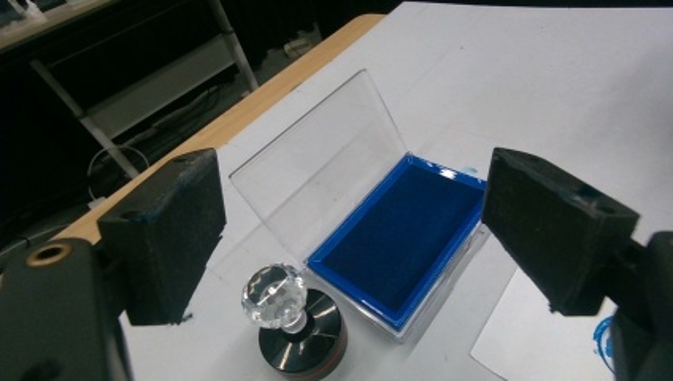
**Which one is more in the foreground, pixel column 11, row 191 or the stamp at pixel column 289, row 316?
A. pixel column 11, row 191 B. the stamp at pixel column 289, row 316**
B

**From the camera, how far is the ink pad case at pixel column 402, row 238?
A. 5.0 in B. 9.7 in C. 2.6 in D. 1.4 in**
B

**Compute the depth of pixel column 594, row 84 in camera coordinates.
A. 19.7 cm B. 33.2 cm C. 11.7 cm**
B

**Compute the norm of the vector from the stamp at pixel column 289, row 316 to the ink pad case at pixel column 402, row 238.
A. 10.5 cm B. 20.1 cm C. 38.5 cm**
A

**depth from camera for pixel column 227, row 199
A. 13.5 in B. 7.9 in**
A

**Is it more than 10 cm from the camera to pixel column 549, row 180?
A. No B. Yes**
A

